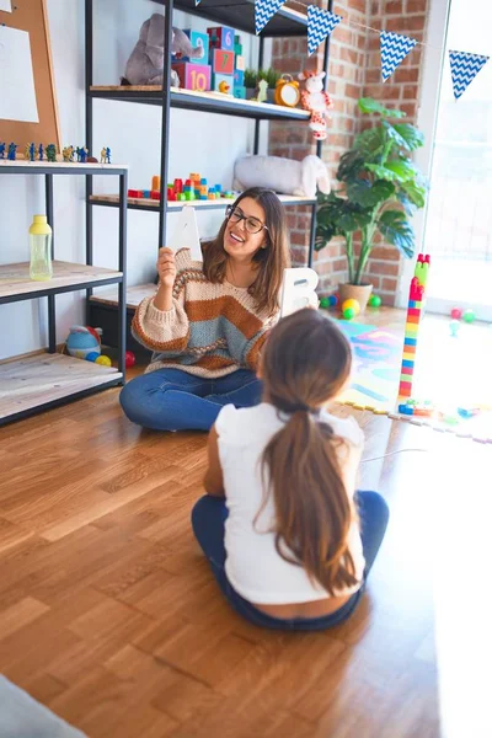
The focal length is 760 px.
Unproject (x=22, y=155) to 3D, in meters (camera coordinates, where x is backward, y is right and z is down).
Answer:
(-2.48, -0.73, -0.70)

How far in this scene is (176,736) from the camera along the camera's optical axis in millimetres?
1154

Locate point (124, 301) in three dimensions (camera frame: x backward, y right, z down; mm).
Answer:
(-2705, -432, -239)

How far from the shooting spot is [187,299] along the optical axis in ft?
7.96

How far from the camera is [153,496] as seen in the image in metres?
1.95

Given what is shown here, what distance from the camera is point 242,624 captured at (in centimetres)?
145

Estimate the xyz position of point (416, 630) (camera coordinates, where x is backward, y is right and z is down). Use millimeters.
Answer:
(-1476, 332, 509)

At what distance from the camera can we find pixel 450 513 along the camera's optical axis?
1.98m

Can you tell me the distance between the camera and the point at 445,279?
15.2ft

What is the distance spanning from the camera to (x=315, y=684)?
1295 millimetres

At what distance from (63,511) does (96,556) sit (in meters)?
0.23

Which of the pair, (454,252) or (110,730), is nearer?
(110,730)

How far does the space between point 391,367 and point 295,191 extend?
1.05 meters

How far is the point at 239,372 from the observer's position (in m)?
2.52

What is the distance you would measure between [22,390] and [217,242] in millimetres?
804

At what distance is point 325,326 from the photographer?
1.25 m

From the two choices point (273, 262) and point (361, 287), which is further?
point (361, 287)

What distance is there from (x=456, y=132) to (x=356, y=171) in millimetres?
766

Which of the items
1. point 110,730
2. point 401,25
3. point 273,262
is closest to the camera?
point 110,730

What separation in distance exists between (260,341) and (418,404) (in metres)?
0.68

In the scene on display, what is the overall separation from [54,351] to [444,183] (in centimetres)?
266

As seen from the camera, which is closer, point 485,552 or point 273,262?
point 485,552

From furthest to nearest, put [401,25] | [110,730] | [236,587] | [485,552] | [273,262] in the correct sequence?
[401,25] > [273,262] > [485,552] > [236,587] > [110,730]
